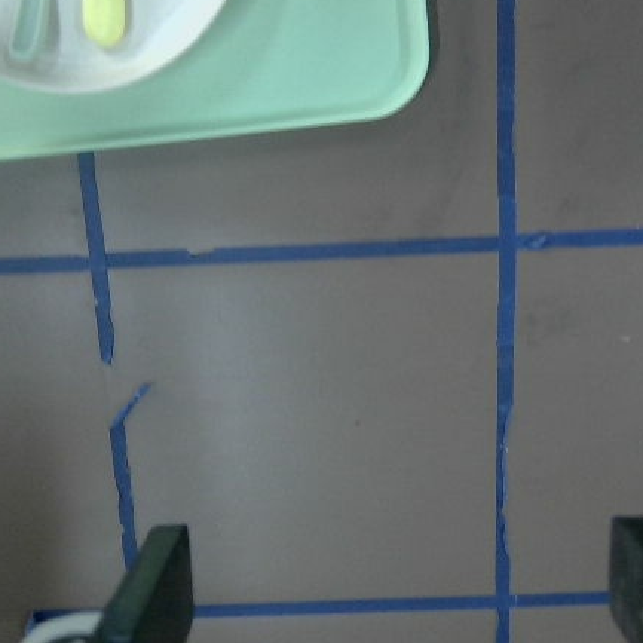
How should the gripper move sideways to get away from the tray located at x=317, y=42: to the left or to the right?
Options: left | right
right
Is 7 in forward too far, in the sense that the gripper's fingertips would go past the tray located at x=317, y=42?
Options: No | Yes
No
